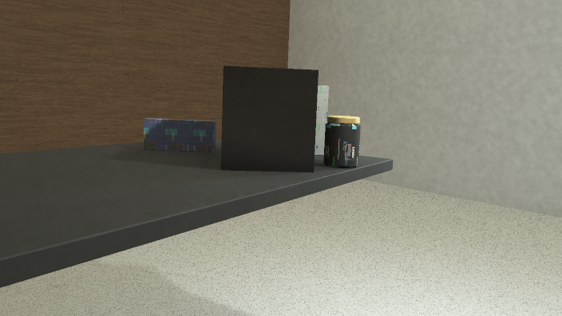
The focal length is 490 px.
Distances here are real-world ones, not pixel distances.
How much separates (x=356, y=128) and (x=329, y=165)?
108mm

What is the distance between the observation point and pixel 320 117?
135.3 centimetres

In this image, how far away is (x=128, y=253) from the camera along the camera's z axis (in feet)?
8.762

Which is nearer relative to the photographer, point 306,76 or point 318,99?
point 306,76

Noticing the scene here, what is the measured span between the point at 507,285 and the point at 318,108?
1655 millimetres

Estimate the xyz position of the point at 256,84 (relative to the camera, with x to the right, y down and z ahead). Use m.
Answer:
(-0.051, -0.153, 1.028)

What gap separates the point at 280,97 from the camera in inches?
40.80

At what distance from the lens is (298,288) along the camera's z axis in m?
2.283

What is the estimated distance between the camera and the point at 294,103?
40.96 inches

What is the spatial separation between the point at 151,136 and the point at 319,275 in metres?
1.399

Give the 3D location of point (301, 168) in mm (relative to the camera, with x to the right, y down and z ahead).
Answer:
(44, 23, 1061)

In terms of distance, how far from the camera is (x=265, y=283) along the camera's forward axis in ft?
7.627

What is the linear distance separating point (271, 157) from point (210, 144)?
330mm

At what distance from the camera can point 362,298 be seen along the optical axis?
2194 mm

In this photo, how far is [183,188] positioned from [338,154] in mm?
422

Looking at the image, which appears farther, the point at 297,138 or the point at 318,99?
the point at 318,99

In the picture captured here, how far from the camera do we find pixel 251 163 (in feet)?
3.446

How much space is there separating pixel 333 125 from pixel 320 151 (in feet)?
0.789

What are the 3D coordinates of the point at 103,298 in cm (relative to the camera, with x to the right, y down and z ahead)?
(-75.2, 59.6, 209.6)

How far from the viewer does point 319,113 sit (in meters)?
1.352
